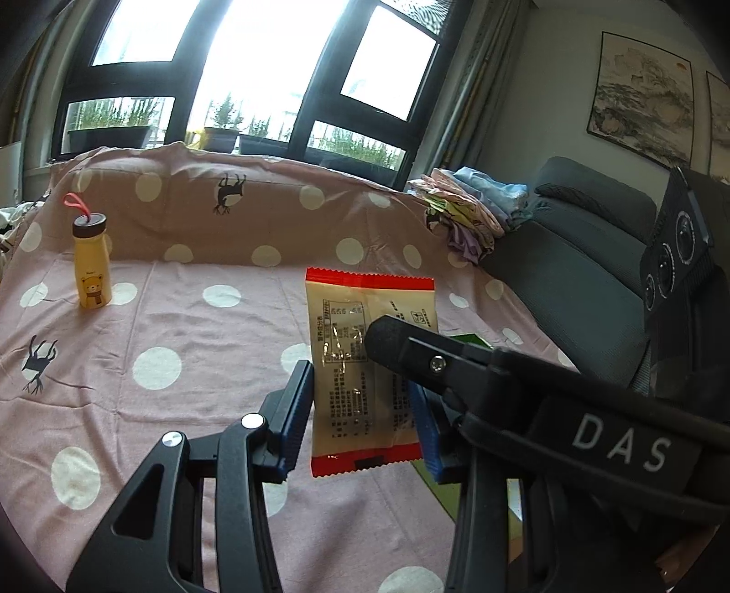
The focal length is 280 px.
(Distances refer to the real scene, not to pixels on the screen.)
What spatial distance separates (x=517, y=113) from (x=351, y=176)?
1188 millimetres

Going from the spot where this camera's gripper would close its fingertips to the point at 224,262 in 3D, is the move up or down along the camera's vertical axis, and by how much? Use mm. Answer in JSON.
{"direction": "up", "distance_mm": 108}

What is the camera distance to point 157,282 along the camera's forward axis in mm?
385

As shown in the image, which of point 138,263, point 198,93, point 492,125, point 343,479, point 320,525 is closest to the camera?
point 320,525

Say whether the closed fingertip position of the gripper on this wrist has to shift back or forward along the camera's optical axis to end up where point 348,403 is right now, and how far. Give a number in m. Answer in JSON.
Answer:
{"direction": "back", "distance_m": 0.023}

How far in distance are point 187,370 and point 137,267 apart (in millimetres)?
284

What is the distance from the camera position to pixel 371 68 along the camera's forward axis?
3.405ft

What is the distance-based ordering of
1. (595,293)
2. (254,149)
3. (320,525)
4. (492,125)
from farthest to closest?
(492,125) > (254,149) > (595,293) > (320,525)

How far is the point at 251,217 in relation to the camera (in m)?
0.566

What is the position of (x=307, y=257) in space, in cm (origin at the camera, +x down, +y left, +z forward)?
(-9.4, 13.4, 62.8)

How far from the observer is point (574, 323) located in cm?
64.8

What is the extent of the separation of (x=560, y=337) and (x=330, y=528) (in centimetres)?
75.9

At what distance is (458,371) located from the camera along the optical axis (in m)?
0.065

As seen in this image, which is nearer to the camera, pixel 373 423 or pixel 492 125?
pixel 373 423

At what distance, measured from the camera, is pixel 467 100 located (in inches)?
43.18

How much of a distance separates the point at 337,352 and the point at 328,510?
18.9 cm

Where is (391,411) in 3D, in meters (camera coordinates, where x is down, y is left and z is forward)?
(0.048, -0.011, 0.112)

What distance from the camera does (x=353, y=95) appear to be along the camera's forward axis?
1.095 meters

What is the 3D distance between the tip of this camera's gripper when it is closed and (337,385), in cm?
2.5

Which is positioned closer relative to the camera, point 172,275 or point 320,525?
point 320,525

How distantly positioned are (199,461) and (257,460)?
19mm

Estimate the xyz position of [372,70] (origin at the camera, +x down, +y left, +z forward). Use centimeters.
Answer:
(-112.9, -3.4, 105.0)

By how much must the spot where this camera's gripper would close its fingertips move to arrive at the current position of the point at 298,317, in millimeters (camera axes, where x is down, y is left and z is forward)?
(-3, 110, 316)

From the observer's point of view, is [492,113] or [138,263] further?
[492,113]

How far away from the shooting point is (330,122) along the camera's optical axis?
1.129 m

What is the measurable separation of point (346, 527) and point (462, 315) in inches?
22.45

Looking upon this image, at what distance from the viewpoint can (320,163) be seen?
1.302m
